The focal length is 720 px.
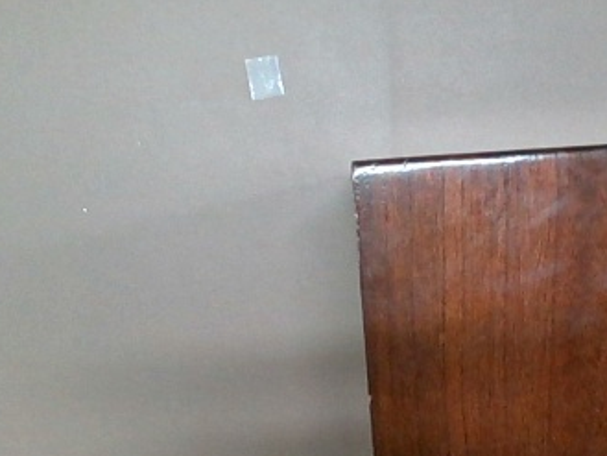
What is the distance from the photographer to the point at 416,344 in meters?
0.337

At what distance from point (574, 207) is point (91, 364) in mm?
392

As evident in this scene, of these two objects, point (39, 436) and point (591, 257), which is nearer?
point (591, 257)

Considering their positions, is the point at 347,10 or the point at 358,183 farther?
the point at 347,10

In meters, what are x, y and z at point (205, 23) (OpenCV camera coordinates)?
(-0.070, -0.149, 0.547)

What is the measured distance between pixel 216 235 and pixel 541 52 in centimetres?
28.1

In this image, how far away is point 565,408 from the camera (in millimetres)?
333

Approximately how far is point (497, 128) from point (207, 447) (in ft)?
1.095

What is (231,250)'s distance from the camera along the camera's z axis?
21.77 inches

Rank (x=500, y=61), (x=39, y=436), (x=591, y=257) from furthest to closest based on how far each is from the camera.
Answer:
(x=39, y=436) > (x=500, y=61) > (x=591, y=257)

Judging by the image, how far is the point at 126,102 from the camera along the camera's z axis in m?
0.554

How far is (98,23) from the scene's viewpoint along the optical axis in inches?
21.77

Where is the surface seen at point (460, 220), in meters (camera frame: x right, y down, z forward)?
(0.074, -0.003, 0.333)

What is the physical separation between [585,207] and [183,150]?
318 mm

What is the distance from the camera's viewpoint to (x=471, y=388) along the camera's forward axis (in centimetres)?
33.6

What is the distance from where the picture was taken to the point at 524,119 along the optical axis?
21.04 inches

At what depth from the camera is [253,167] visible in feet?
1.803

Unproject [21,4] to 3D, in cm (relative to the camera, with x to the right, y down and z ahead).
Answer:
(-20.3, -16.1, 55.7)

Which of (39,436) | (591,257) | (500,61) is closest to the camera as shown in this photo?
(591,257)

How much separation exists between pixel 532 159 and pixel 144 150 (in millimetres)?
318

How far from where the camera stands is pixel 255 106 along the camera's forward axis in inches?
21.55

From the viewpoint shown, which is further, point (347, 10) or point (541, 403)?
point (347, 10)

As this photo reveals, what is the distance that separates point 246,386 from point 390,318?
0.818 feet
